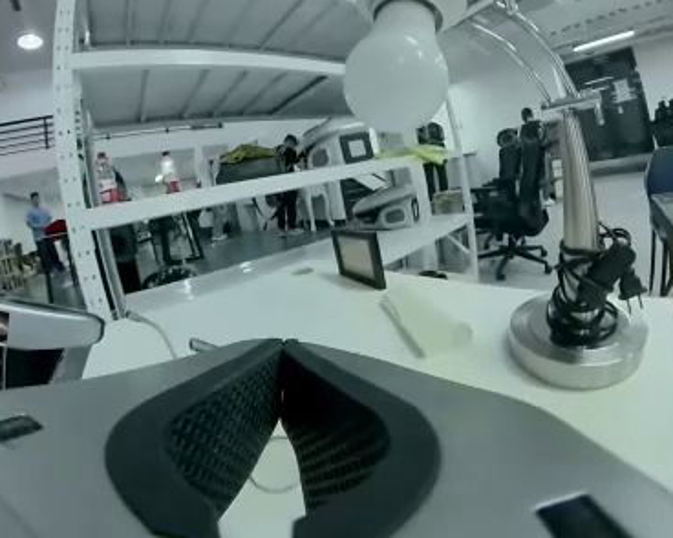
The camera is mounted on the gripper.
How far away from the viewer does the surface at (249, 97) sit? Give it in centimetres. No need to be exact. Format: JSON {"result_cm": 102}
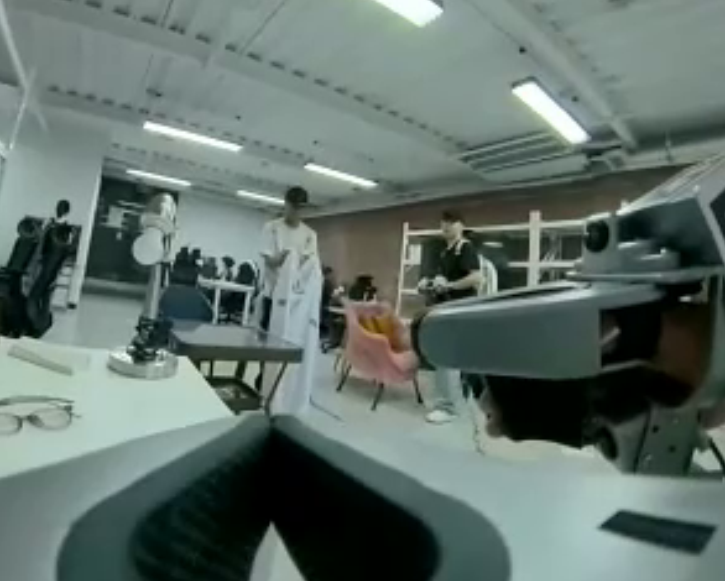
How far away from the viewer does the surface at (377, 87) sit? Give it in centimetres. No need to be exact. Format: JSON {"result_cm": 326}
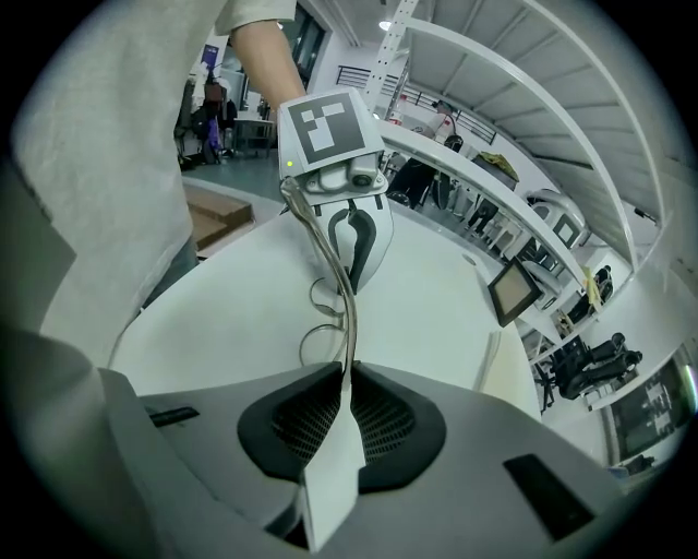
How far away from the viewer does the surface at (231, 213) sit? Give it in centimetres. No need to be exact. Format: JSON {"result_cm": 126}
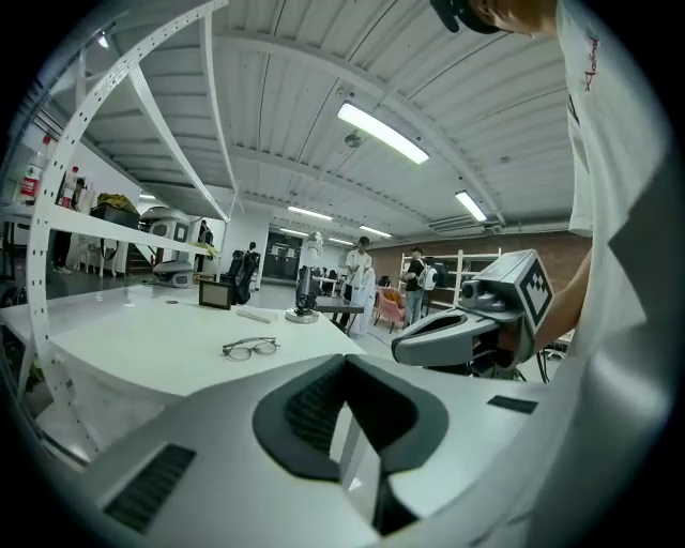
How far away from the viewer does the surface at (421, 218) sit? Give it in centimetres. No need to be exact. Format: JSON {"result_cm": 395}
